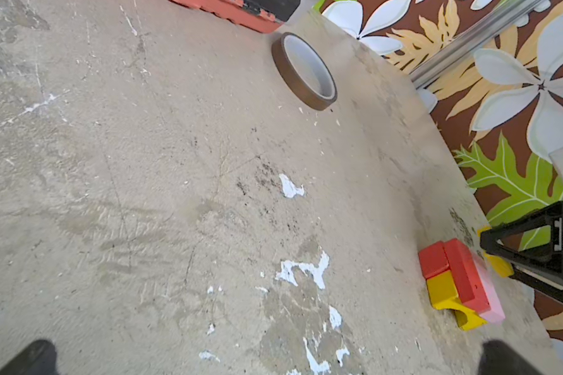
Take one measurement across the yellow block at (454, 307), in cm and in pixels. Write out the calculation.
Actual size: about 6.1 cm
Opposite edges: (433, 278), (470, 329)
Size in pixels = sqrt((470 - 433)^2 + (329 - 278)^2) = 63 px
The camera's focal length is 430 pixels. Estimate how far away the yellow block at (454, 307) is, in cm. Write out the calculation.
Depth = focal length * actual size / size in pixels = 430 * 6.1 / 63 = 41.6 cm
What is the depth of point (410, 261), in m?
0.44
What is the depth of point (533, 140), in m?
0.79
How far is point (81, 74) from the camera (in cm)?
25.5
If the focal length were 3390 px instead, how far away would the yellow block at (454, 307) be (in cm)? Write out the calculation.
Depth = focal length * actual size / size in pixels = 3390 * 6.1 / 63 = 328.2 cm
